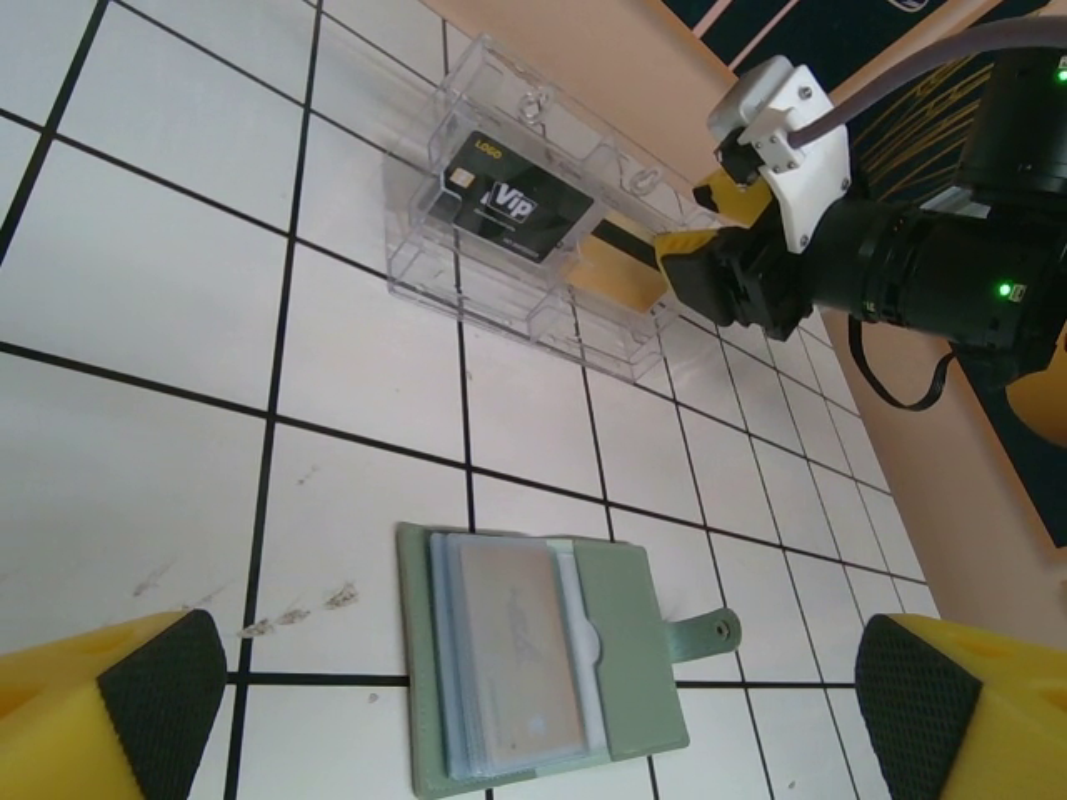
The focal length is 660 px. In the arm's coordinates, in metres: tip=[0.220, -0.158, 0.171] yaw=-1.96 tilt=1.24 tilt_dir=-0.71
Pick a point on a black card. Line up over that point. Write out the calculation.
Black card: pixel (517, 204)
Spot straight below the gripper: (163, 772)
Gap right in the picture ≈ 0.080 m
Gap up in the picture ≈ 0.284 m
Picture right, in the arm's axes = (cos(yaw), sin(yaw)) = (cos(-1.96), sin(-1.96)) = (-0.379, -0.925)
Picture up, in the arm's axes = (-sin(yaw), cos(yaw)) = (0.925, -0.379)
Move = gap right × picture right + gap up × picture up = 0.080 × (-0.379, -0.925) + 0.284 × (0.925, -0.379) = (0.232, -0.182) m
Target = tip + move = (0.220, -0.158) + (0.232, -0.182) = (0.452, -0.340) m
Length of the move = √(0.232² + (-0.182)²) = 0.295 m
Lined up already (within 0.02 m)? 0.295 ≥ 0.02, so no
